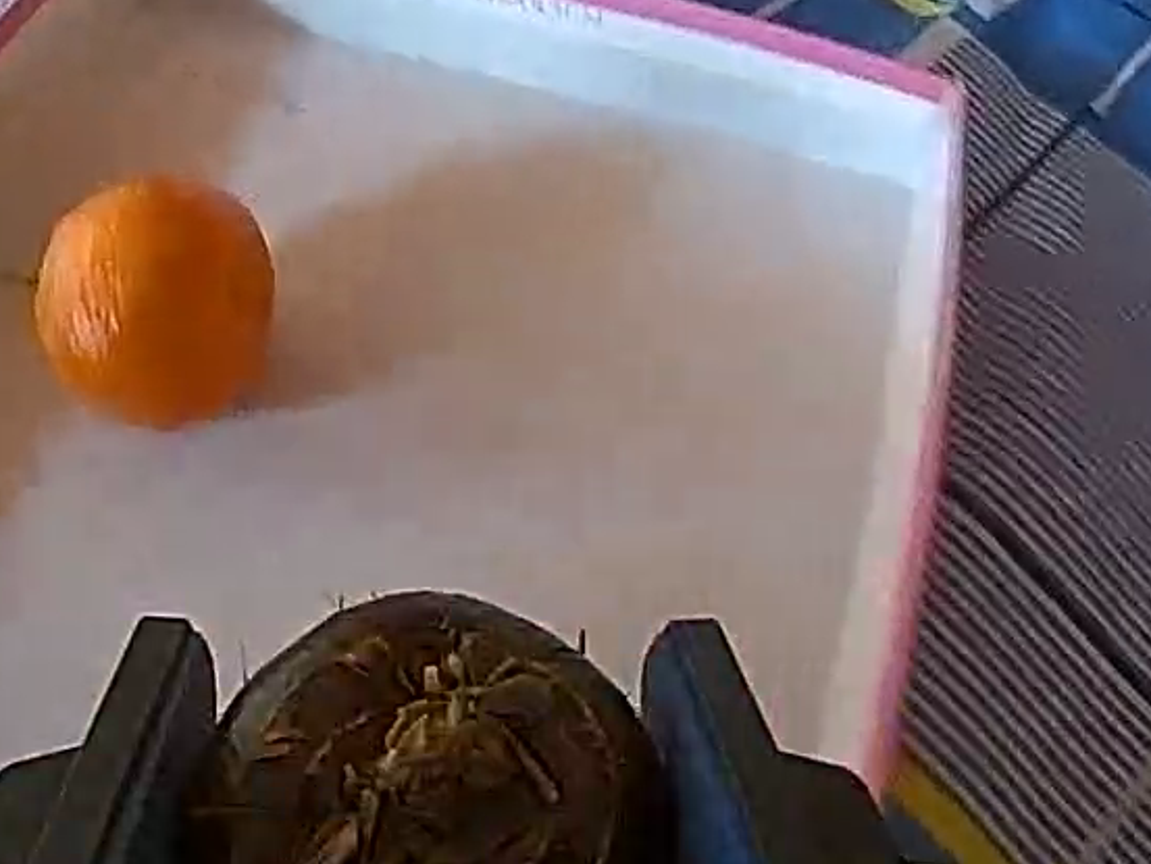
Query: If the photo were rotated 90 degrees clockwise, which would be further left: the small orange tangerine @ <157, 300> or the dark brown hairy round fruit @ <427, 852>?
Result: the dark brown hairy round fruit
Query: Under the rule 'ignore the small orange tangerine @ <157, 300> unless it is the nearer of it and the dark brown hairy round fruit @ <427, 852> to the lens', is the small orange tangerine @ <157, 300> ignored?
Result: yes
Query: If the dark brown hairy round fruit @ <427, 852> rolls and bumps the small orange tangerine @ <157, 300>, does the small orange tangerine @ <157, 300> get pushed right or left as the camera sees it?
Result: left
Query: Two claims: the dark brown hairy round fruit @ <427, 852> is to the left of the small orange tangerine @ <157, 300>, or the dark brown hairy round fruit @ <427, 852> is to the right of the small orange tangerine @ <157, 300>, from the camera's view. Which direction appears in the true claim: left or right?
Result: right
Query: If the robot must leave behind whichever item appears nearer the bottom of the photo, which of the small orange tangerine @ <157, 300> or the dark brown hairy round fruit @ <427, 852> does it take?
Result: the small orange tangerine
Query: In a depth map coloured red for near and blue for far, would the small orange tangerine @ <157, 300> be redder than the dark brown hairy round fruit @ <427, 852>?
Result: no
